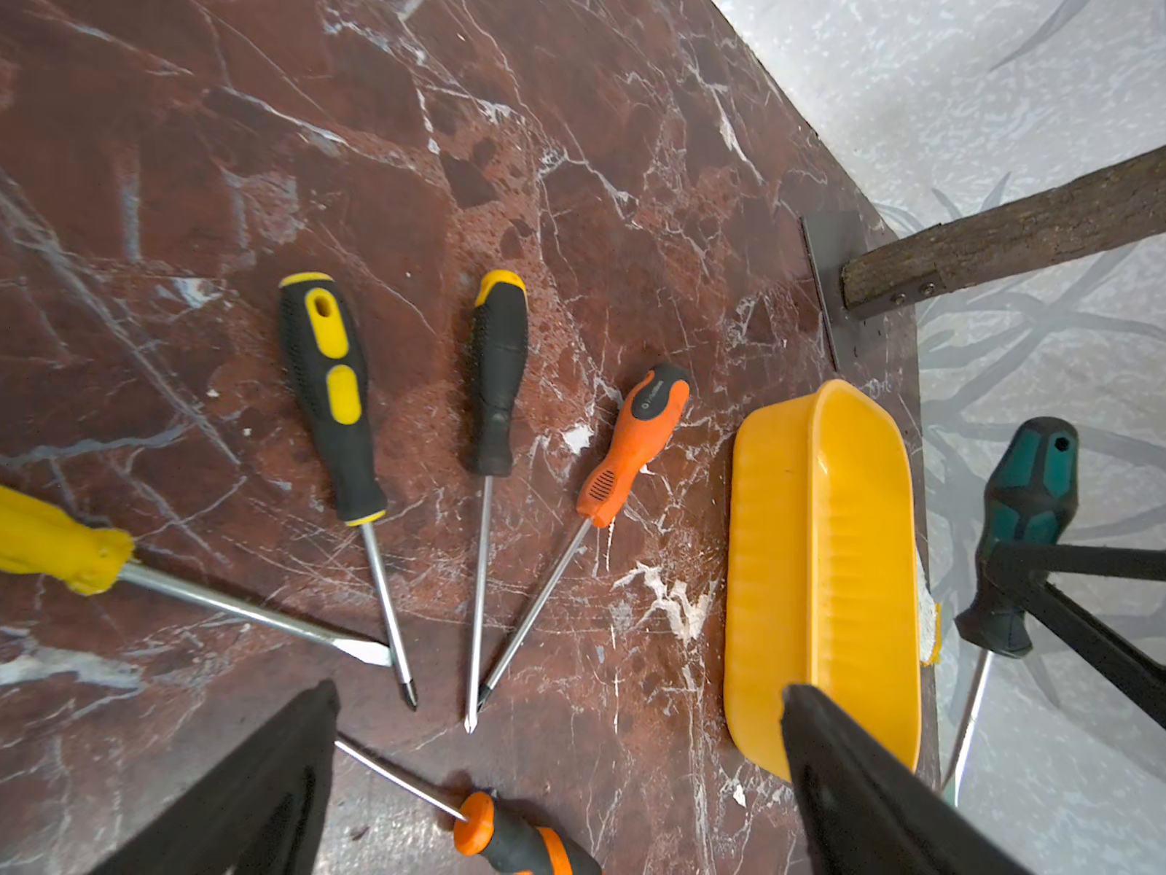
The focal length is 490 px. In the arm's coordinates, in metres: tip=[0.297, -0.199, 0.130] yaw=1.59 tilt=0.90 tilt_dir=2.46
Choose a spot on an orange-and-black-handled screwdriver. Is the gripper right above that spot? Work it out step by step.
Orange-and-black-handled screwdriver: at (648, 417)
Spot straight below the gripper: (358, 622)
Offset right in the picture ≈ 0.136 m
Offset up in the picture ≈ 0.086 m
Picture right, in the arm's axes = (cos(yaw), sin(yaw)) = (cos(1.59), sin(1.59)) = (-0.019, 1.000)
Picture up, in the arm's axes = (-sin(yaw), cos(yaw)) = (-1.000, -0.019)
Move = offset right × picture right + offset up × picture up = 0.136 × (-0.019, 1.000) + 0.086 × (-1.000, -0.019) = (-0.089, 0.134) m
New position = tip + move = (0.297, -0.199) + (-0.089, 0.134) = (0.208, -0.065) m
Distance to move = √((-0.089)² + 0.134²) = 0.161 m
Lined up (within 0.02 m)? 0.161 ≥ 0.02, so no
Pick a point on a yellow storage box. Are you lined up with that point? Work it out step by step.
Yellow storage box: at (843, 645)
Spot straight below the gripper: (358, 622)
Offset right in the picture ≈ 0.366 m
Offset up in the picture ≈ -0.054 m
Picture right, in the arm's axes = (cos(yaw), sin(yaw)) = (cos(1.59), sin(1.59)) = (-0.019, 1.000)
Picture up, in the arm's axes = (-sin(yaw), cos(yaw)) = (-1.000, -0.019)
Move = offset right × picture right + offset up × picture up = 0.366 × (-0.019, 1.000) + (-0.054) × (-1.000, -0.019) = (0.047, 0.367) m
New position = tip + move = (0.297, -0.199) + (0.047, 0.367) = (0.344, 0.168) m
Distance to move = √(0.047² + 0.367²) = 0.370 m
Lined up (within 0.02 m)? 0.370 ≥ 0.02, so no
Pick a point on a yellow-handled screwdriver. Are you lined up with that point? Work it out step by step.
Yellow-handled screwdriver: at (323, 351)
Spot straight below the gripper: (358, 622)
Offset right in the picture ≈ -0.025 m
Offset up in the picture ≈ 0.089 m
Picture right, in the arm's axes = (cos(yaw), sin(yaw)) = (cos(1.59), sin(1.59)) = (-0.019, 1.000)
Picture up, in the arm's axes = (-sin(yaw), cos(yaw)) = (-1.000, -0.019)
Move = offset right × picture right + offset up × picture up = -0.025 × (-0.019, 1.000) + 0.089 × (-1.000, -0.019) = (-0.089, -0.027) m
New position = tip + move = (0.297, -0.199) + (-0.089, -0.027) = (0.208, -0.226) m
Distance to move = √((-0.089)² + (-0.027)²) = 0.093 m
Lined up (within 0.02 m)? 0.093 ≥ 0.02, so no
